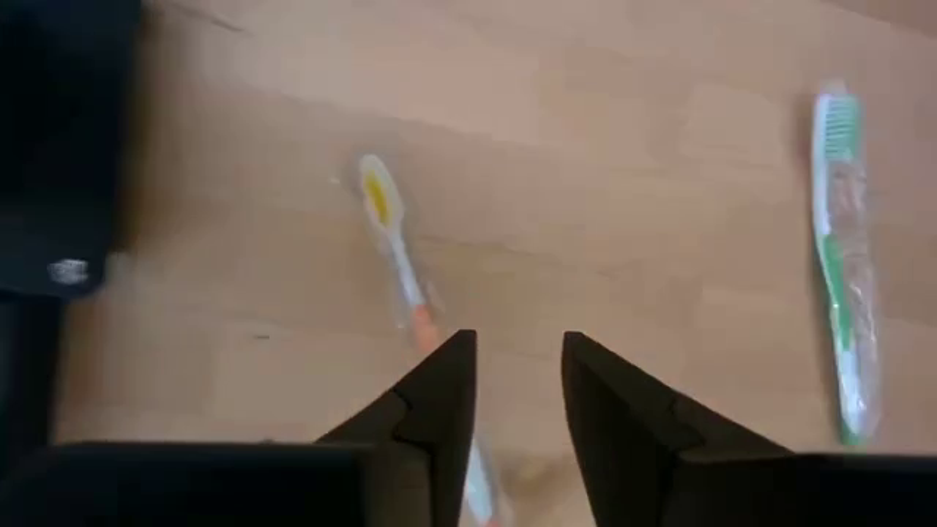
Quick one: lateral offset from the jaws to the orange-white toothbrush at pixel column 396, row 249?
44 mm to the left.
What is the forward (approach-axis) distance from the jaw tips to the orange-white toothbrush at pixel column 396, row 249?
Around 98 mm.
